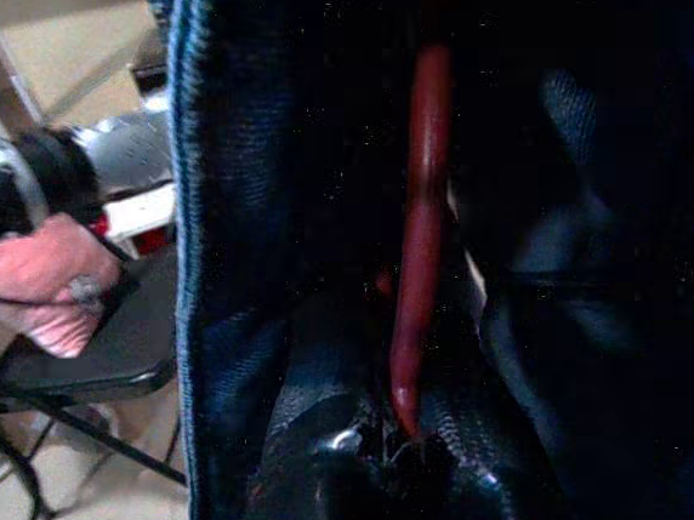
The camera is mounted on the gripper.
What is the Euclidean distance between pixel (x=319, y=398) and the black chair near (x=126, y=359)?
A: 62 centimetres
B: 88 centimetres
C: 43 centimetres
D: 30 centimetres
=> B
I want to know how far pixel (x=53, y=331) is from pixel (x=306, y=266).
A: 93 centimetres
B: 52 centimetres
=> A
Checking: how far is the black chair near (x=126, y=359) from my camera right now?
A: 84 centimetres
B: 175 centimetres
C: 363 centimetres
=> A
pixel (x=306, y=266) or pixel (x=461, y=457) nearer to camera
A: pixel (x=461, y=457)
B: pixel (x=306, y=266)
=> A
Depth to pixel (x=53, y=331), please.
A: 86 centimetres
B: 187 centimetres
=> A
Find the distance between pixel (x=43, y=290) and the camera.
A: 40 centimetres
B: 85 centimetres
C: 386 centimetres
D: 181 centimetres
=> B
